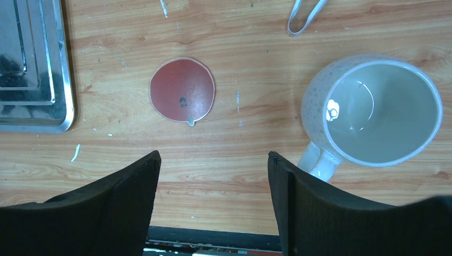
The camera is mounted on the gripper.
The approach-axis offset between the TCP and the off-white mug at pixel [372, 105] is 0.091m.
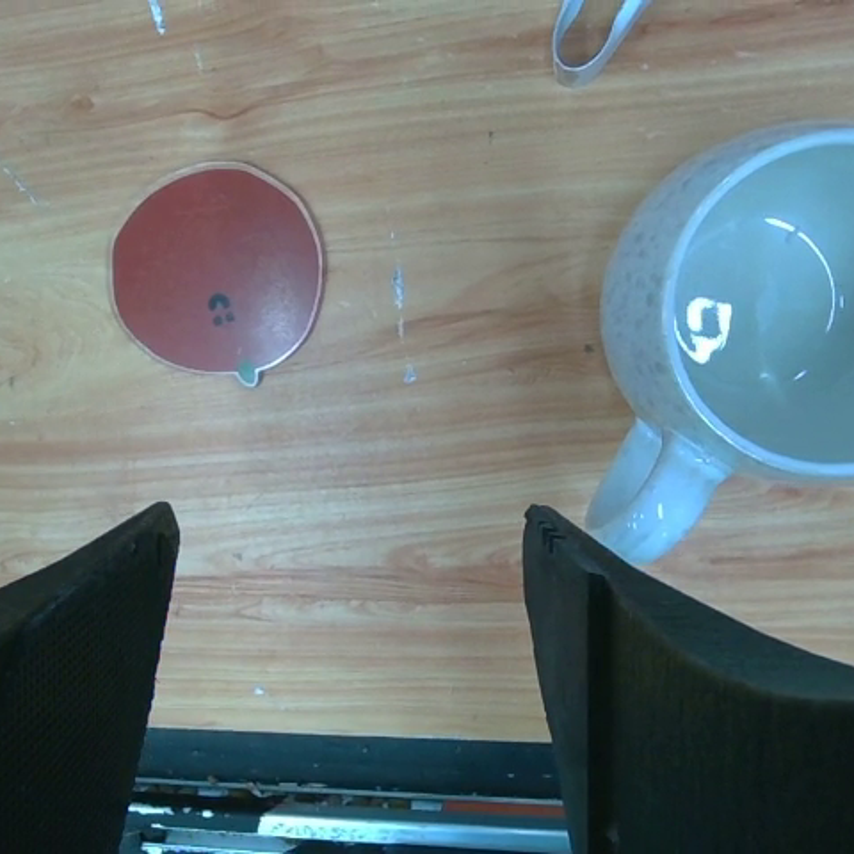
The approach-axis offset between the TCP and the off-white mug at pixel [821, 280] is 0.114m.
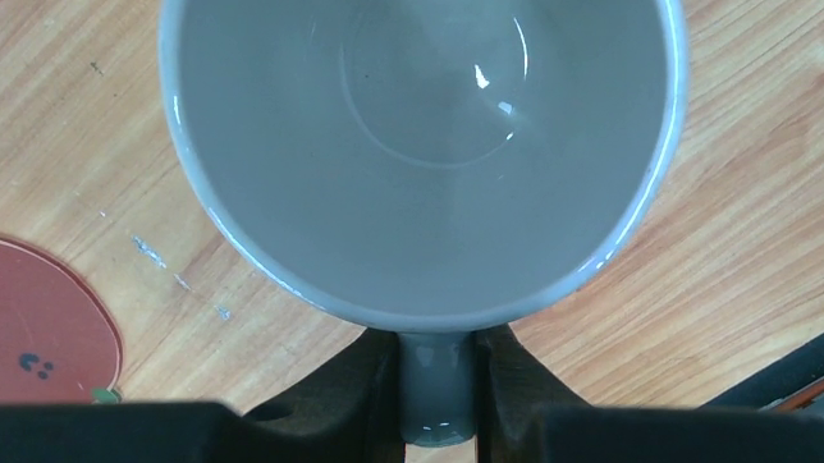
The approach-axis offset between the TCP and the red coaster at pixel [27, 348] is 0.018m.
